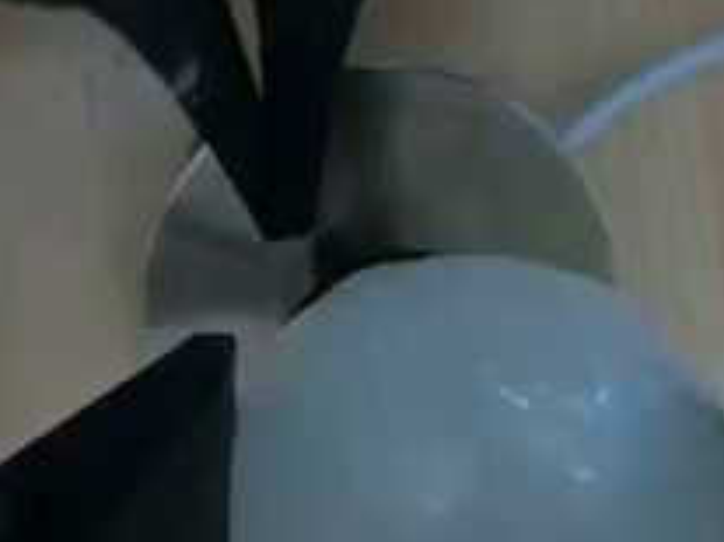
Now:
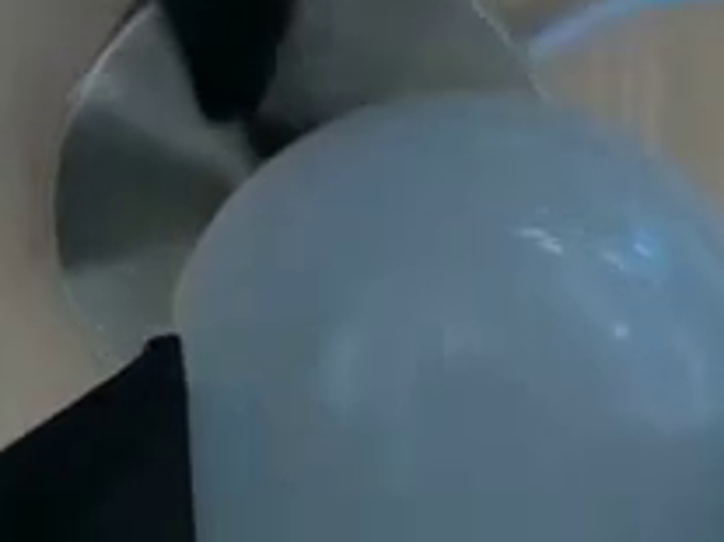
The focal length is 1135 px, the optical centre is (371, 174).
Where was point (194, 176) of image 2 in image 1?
[271, 286]
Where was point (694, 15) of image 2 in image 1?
out of view
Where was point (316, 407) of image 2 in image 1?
[323, 510]
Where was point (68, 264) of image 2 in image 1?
hidden
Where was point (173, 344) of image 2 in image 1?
on the gripper
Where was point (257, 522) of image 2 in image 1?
out of view
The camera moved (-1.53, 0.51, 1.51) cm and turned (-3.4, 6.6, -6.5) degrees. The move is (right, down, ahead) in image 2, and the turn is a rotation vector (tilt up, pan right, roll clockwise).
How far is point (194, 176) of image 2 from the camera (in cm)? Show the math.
Match in image 1: (271, 286)
Lens distortion: small
With the camera's turn undone = (271, 286) rotated by (3.4, -6.6, 6.5) degrees = (130, 200)
Shift in x = 130 - 194 = -64 px
Pixels from centre = 130 - 371 = -241 px
Depth = (focal length * move right - pixels from centre * move ahead) / shift = (1135 * (-1.53) - (-241) * 1.51) / (-64) = (-1736.55 - (-363.91)) / (-64) = -1372.64 / (-64) = 21.4 cm
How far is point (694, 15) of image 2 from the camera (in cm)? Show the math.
Match in image 1: out of view, so can't triangulate
Depth ~ 24.4 cm
